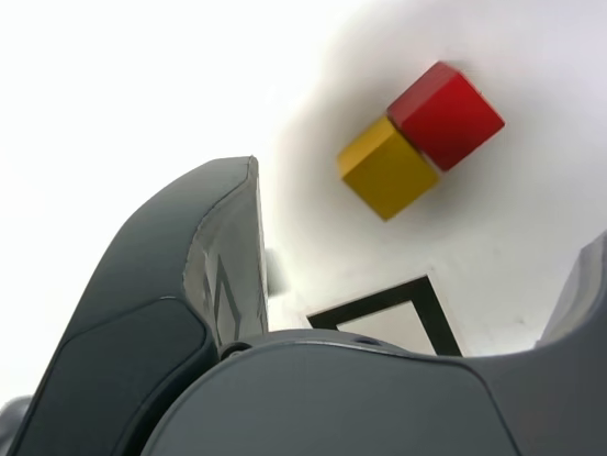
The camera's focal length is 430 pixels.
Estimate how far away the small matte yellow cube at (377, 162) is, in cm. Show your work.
Actual size ≈ 5.1 cm
Endpoints: (356, 138), (412, 200)
Size in the image = √((412 - 356)² + (200 - 138)²) = 84 px
Distance from the camera = focal length × actual size / size in the image = 430 × 5.1 / 84 = 26.1 cm
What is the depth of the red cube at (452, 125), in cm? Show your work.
Actual size ≈ 5.1 cm
Endpoints: (413, 83), (474, 148)
Size in the image = √((474 - 413)² + (148 - 83)²) = 89 px
Distance from the camera = focal length × actual size / size in the image = 430 × 5.1 / 89 = 24.6 cm
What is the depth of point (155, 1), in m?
0.254
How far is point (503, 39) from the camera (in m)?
0.242
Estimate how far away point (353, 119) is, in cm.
27.1
